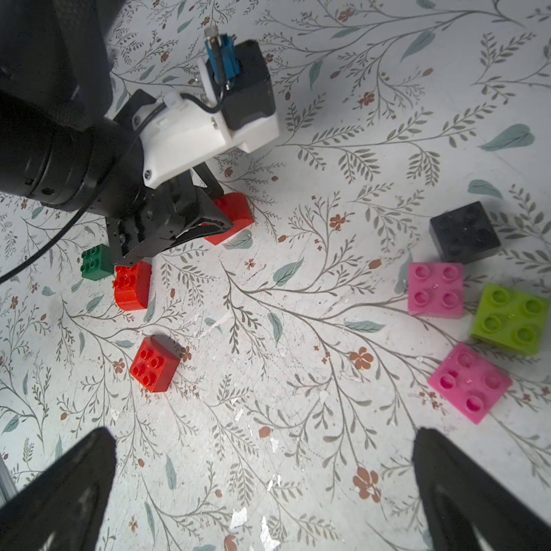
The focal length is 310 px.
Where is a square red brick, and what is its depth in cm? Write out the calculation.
Position in the image: (154, 363)
Edges: (135, 357), (173, 375)
Size in the image = sqrt((173 - 135)**2 + (375 - 357)**2) = 42 px
Physical size ~ 4.2 cm
Distance from the camera = focal length * physical size / size in the image = 310 * 4.2 / 42 = 31.0 cm
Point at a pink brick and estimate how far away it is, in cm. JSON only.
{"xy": [436, 288], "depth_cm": 20.1}
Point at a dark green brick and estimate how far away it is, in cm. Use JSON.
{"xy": [96, 262], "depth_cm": 35.8}
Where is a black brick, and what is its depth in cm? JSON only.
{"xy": [465, 231], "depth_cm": 20.4}
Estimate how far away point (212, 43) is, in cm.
18.2
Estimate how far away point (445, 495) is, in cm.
8.0
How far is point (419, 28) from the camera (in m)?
0.278
